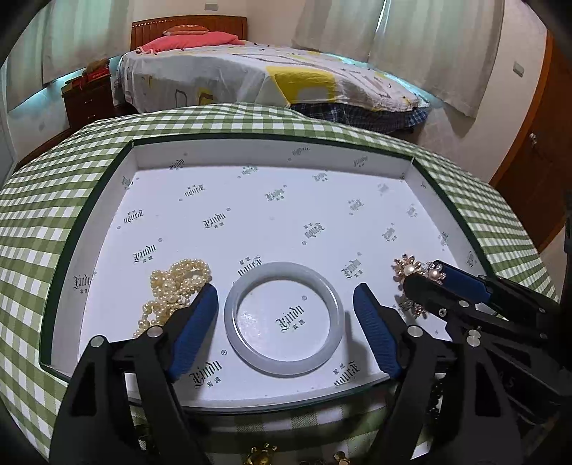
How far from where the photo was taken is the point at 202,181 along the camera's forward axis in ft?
0.623

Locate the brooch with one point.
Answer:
[411,268]

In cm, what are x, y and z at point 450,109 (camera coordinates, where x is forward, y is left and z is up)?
(104.9, -116.7, 85.9)

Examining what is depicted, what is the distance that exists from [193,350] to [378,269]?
13.8 cm

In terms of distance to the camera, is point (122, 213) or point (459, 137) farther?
point (459, 137)

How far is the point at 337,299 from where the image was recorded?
5.09 inches

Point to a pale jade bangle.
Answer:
(284, 318)

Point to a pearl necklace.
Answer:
(172, 290)

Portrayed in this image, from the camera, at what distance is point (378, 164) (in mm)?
240

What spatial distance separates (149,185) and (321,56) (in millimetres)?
1680

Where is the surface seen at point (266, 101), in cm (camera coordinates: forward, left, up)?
(38.7, 4.0, 26.0)

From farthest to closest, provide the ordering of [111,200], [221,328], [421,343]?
[111,200] > [221,328] > [421,343]

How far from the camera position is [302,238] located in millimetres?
166

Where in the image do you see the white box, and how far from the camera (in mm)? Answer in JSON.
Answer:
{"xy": [272, 154], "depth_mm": 214}

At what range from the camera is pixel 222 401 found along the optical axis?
0.084m

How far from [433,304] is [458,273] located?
1.87 inches

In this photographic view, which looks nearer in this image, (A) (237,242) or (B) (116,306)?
(B) (116,306)

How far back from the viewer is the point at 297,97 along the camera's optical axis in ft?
1.405

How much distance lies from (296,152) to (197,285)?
0.162 meters

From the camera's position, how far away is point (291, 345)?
11.3 cm

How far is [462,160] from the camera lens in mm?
1165
